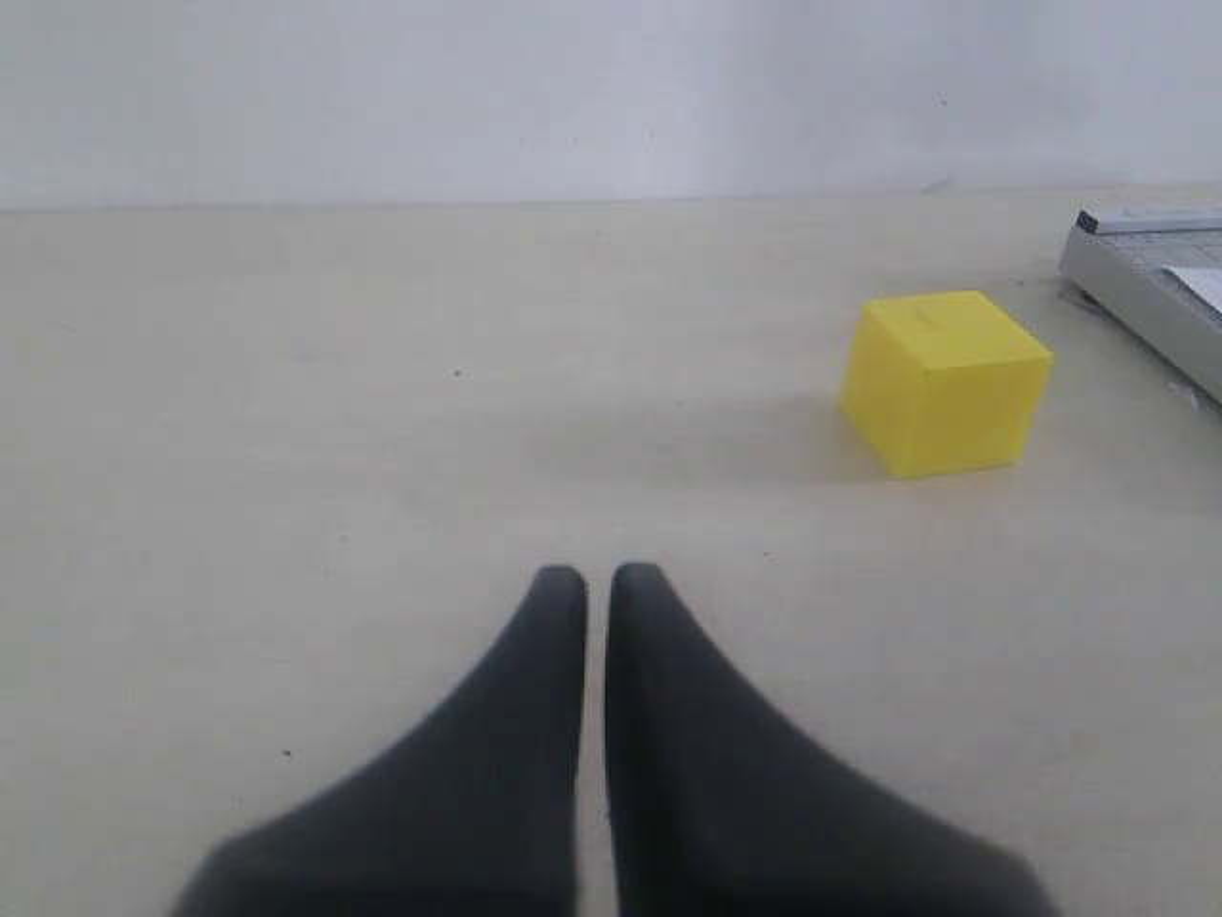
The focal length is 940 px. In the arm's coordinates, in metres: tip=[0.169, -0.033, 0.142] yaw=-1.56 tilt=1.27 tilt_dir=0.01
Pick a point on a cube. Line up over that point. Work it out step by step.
Cube: pixel (946, 379)
Spot straight below the gripper: below the image
Offset right in the image ≈ 0.143 m
Offset up in the image ≈ 0.247 m
Image right, in the arm's axes = (cos(yaw), sin(yaw)) = (cos(-1.56), sin(-1.56)) = (0.011, -1.000)
Image up, in the arm's axes = (-sin(yaw), cos(yaw)) = (1.000, 0.011)
Move = offset right · image right + offset up · image up = 0.143 · (0.011, -1.000) + 0.247 · (1.000, 0.011) = (0.249, -0.140) m
New position = tip + move = (0.169, -0.033) + (0.249, -0.140) = (0.418, -0.173) m
Length of the move = √(0.249² + (-0.140)²) = 0.286 m
Already lined up (within 0.02 m)? 0.286 ≥ 0.02, so no
